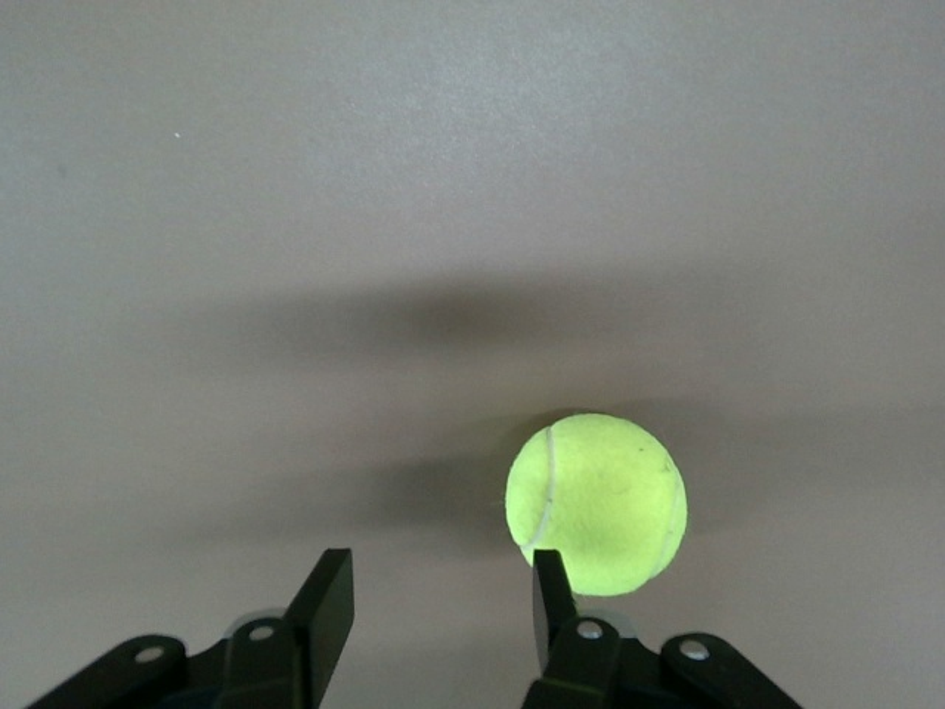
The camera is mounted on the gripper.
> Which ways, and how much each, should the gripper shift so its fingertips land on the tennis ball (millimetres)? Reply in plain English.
To touch the tennis ball, the robot must shift its gripper 50 mm to the right, 15 mm up and 29 mm forward.
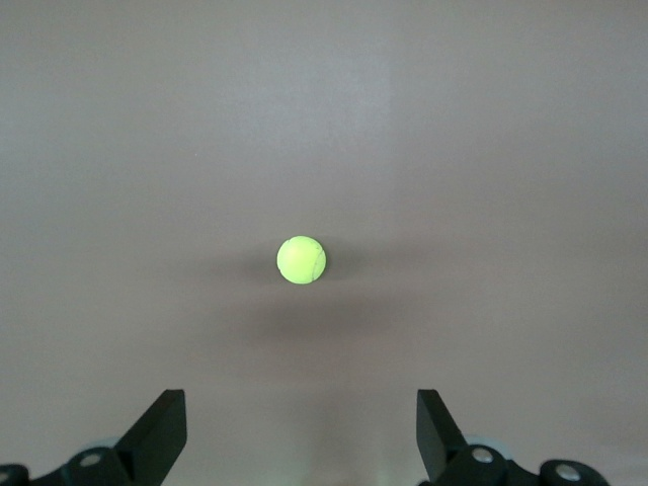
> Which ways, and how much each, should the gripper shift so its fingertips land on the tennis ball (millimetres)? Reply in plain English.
To touch the tennis ball, the robot must shift its gripper 26 mm to the left, 17 mm up and 363 mm forward.
